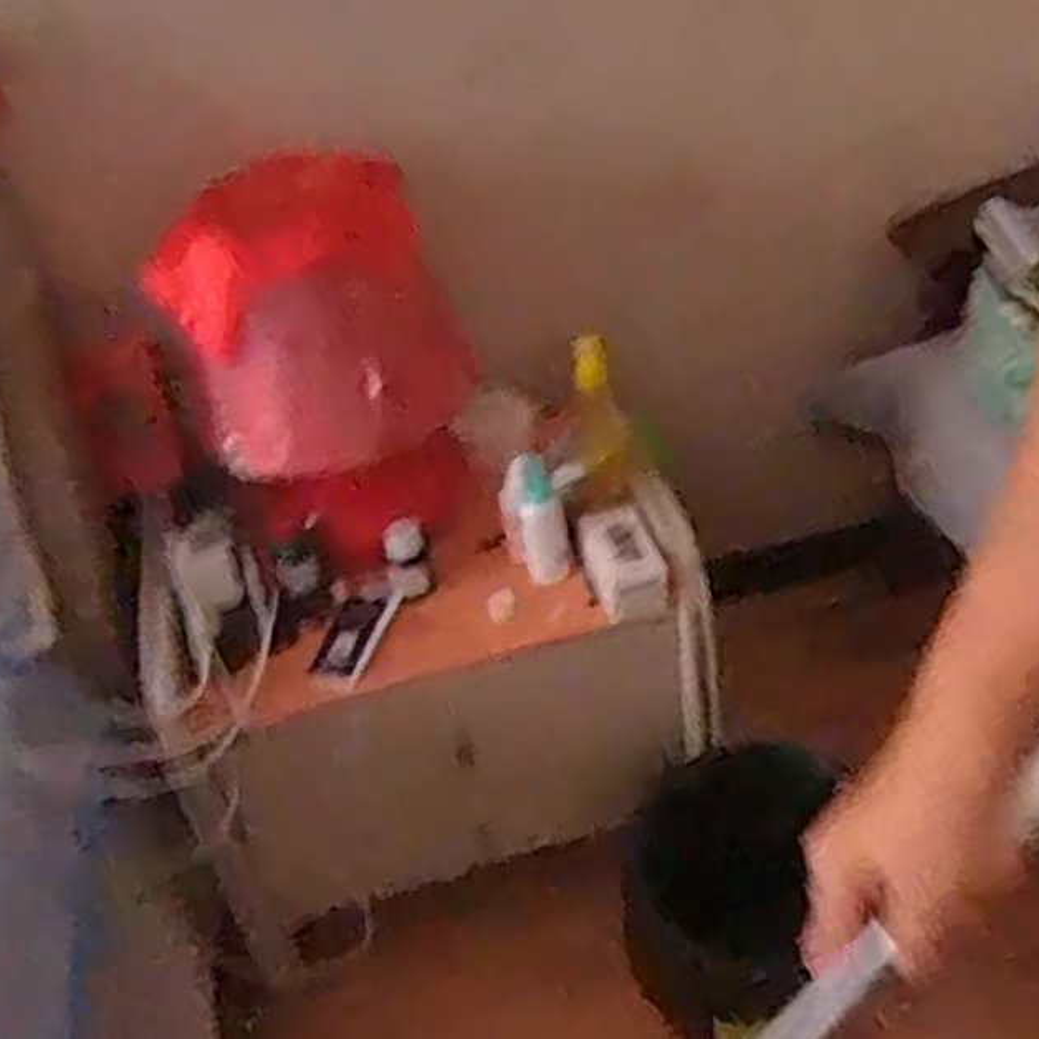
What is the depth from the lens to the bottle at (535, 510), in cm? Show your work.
Edges: (514, 458), (555, 583)
True size across the view ≈ 13.0 cm
Size in pixels = √((555 − 514)² + (583 − 458)²) = 132 px
Focal length ≈ 1160 px
Depth = focal length × true size / size in pixels = 1160 × 13.0 / 132 = 114.2 cm
